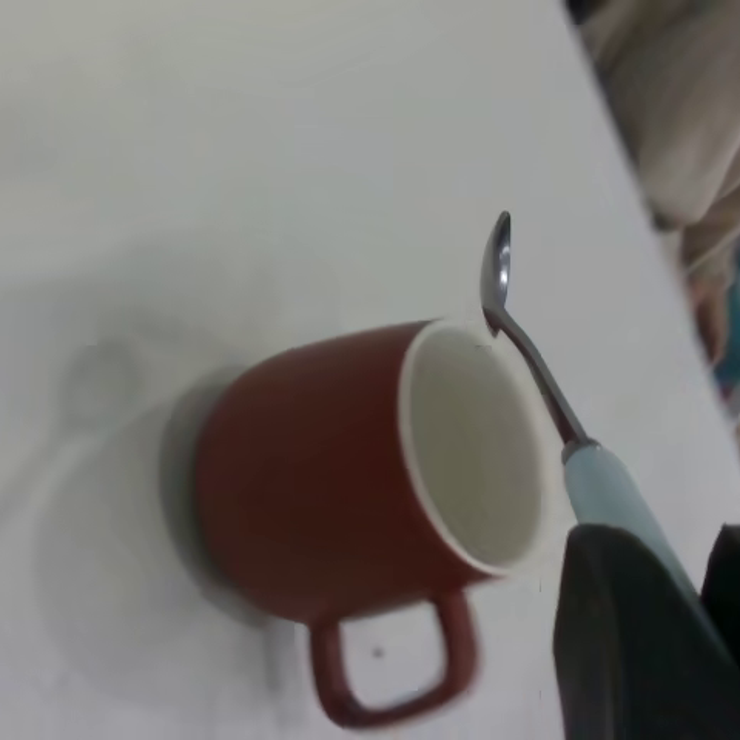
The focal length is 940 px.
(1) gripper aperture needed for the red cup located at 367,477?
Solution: Around 10.4 cm across.
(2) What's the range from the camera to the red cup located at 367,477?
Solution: I'd estimate 25.2 cm.
